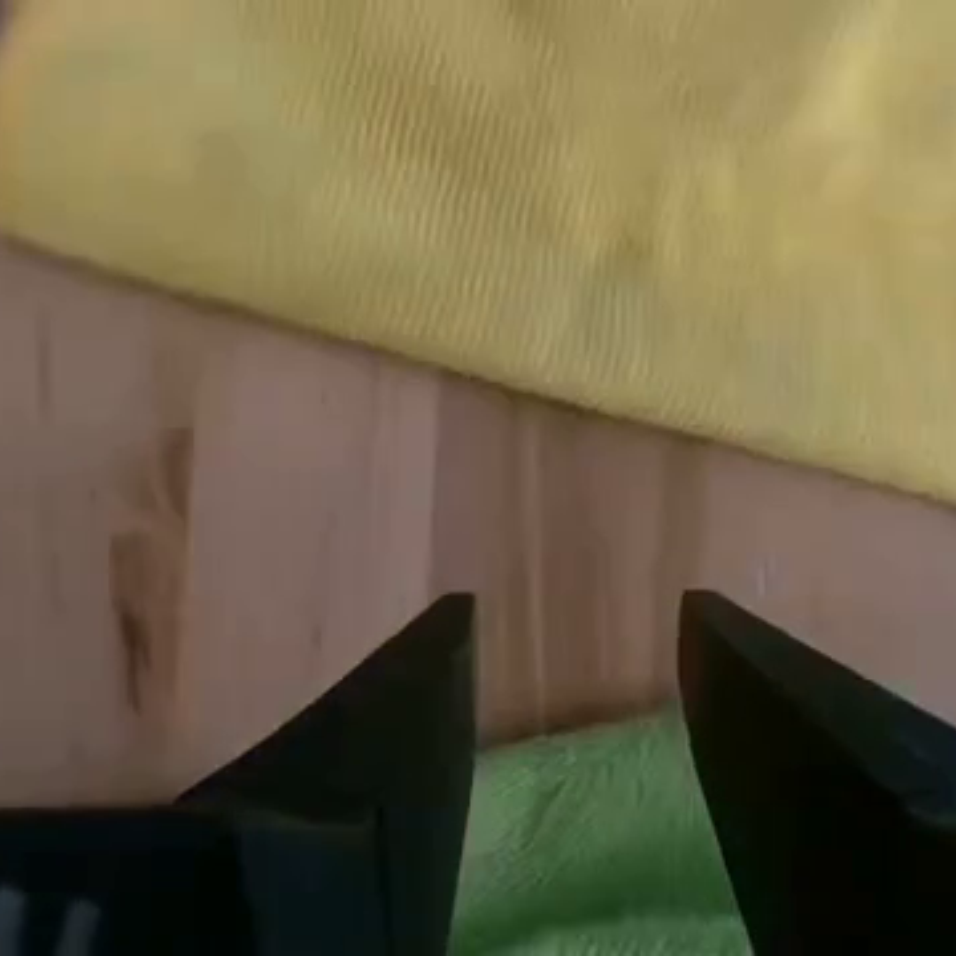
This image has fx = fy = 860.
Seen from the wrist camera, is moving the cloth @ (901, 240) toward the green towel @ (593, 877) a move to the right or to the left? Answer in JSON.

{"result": "left"}

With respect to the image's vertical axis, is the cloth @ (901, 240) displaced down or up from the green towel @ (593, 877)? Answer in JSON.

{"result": "up"}

